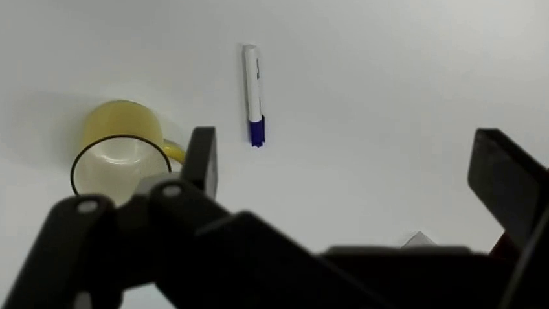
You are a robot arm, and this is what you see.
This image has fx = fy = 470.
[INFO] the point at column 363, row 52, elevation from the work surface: 0.0 inches.
